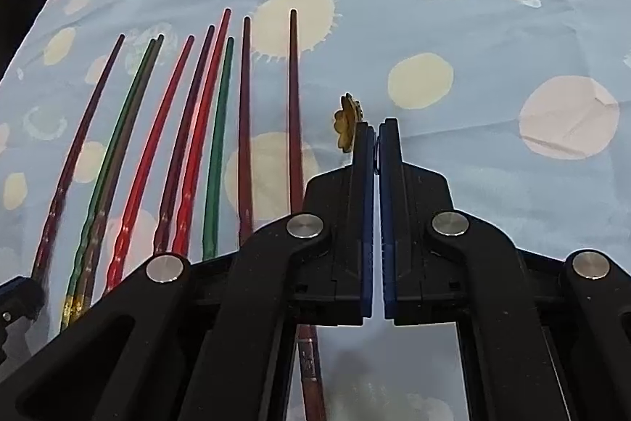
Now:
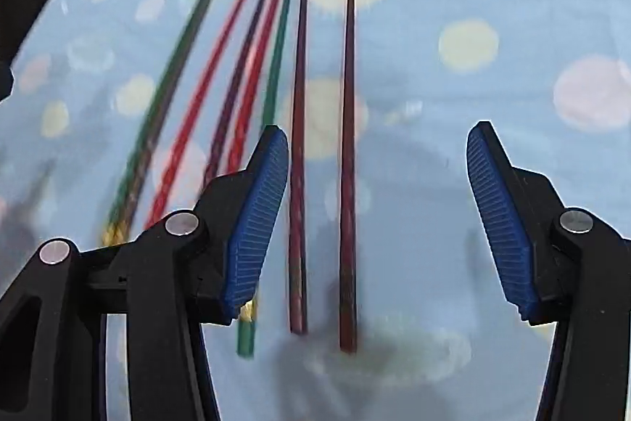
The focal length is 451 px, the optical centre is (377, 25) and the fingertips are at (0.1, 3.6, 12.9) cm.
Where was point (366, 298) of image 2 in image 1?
[331, 367]
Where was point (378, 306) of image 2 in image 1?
[344, 375]
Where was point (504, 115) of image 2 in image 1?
[464, 153]
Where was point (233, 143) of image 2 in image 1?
[181, 207]
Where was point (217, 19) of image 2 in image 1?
[162, 77]
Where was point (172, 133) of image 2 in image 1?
[122, 200]
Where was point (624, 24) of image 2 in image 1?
[592, 35]
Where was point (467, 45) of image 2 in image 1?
[419, 80]
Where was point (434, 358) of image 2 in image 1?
out of view
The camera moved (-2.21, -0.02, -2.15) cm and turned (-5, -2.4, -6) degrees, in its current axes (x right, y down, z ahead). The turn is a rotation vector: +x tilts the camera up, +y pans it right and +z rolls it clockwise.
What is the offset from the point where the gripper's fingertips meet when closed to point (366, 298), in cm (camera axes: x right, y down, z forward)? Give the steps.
In image 1: (331, 367)
Lens distortion: too large to triangulate
Depth by eye ~ 18.2 cm
Right of the camera ~ -0.5 cm
Down from the camera ~ 12.7 cm
From the fingertips = (right, down, depth) - fingertips = (-0.5, 12.7, 18.2) - (0.1, 3.6, 12.9) = (-0.6, 9.1, 5.3) cm
Between the fingers? no
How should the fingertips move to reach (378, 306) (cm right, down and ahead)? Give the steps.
In image 1: (344, 375)
Lens distortion: too large to triangulate
Depth by eye ~ 17.9 cm
Right of the camera ~ 0.0 cm
Down from the camera ~ 13.0 cm
From the fingertips = (right, down, depth) - fingertips = (0.0, 13.0, 17.9) - (0.1, 3.6, 12.9) = (-0.1, 9.4, 5.0) cm
Between the fingers? no
